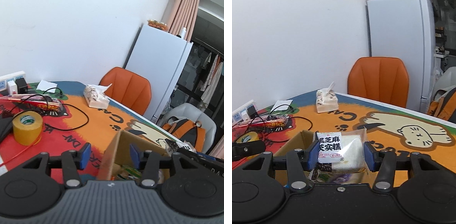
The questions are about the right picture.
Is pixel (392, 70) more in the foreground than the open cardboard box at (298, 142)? no
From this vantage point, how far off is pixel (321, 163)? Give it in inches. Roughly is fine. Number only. 5
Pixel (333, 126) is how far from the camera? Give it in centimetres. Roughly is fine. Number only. 48
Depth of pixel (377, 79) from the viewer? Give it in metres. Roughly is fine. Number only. 1.09
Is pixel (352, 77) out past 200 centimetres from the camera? no
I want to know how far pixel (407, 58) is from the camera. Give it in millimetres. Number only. 983
